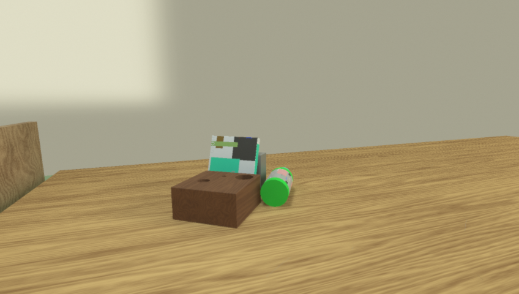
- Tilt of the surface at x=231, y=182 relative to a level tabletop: 0 degrees
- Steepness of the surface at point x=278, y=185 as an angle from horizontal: 90 degrees
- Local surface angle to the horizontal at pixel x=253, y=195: 90 degrees
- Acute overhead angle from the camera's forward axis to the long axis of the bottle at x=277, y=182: 12 degrees
